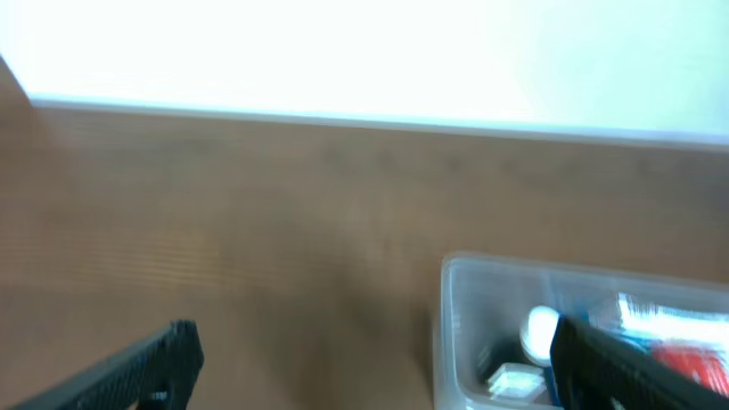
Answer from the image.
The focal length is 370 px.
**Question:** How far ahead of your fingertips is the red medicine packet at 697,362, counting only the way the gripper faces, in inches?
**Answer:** Something like 6.2 in.

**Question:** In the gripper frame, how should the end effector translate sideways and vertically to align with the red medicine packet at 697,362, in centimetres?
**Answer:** You'd move 28.8 cm right and 19.2 cm down.

